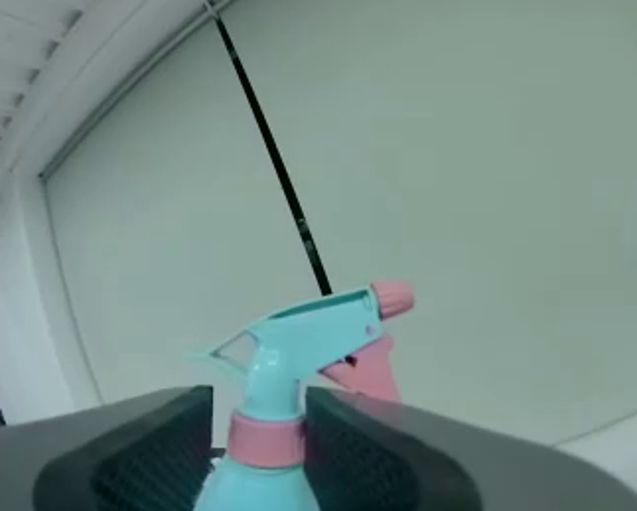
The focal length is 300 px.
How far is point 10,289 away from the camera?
1577 millimetres

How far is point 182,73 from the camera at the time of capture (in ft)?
3.758

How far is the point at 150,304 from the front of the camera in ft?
4.422

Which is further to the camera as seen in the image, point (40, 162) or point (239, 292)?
point (40, 162)

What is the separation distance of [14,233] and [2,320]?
1.016 meters

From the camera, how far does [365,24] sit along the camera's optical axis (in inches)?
36.47

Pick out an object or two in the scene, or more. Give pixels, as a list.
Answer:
- pink collar (267, 437)

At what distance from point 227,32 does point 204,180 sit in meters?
0.678

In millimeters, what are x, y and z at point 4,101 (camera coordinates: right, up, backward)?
(-1907, 983, -1075)

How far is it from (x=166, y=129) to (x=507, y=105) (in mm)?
1373

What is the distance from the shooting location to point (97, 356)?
1555mm

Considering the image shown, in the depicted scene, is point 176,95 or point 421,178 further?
point 176,95

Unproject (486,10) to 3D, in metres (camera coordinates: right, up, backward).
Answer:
(0.622, 0.817, -0.815)

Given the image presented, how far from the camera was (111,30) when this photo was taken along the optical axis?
969 millimetres

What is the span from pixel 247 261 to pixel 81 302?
52.56 inches

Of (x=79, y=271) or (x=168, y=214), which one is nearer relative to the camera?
(x=168, y=214)

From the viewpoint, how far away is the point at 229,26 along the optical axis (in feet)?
3.475

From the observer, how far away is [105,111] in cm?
129.0
